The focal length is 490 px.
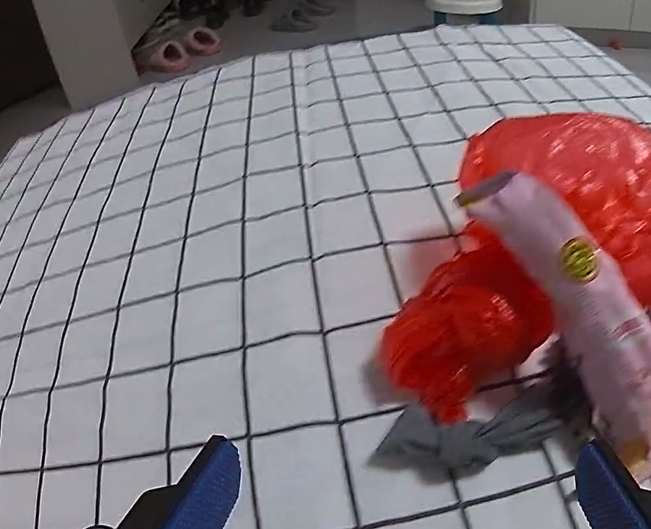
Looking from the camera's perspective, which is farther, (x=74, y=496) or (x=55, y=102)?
(x=55, y=102)

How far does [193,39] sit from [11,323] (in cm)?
196.7

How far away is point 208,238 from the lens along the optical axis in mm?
289

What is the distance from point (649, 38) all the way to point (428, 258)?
1.890 meters

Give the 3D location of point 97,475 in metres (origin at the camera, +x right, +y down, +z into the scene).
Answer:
(-0.109, 0.092, 0.192)

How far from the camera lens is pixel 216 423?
20.0cm

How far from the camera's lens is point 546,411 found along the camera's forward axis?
0.165 m

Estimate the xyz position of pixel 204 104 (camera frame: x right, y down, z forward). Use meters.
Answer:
(-0.117, -0.150, 0.433)

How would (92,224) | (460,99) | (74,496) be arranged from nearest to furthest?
(74,496), (92,224), (460,99)

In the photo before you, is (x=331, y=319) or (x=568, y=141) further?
(x=331, y=319)

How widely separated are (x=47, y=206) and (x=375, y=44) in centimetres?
35.5

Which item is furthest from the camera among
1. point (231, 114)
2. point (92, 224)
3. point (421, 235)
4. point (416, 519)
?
point (231, 114)

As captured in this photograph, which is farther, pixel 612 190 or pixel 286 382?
pixel 286 382

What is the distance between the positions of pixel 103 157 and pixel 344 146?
22.7cm

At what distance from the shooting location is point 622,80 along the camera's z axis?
1.227 ft

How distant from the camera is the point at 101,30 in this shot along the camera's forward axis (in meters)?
1.646

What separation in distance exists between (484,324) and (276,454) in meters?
0.097

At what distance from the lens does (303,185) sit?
0.309 metres

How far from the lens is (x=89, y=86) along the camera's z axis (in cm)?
180.1

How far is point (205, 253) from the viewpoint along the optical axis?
281mm

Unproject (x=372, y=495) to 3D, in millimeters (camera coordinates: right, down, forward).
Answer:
(15, 86, 167)

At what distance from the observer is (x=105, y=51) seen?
1.712m

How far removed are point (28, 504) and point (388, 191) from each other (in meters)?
0.266
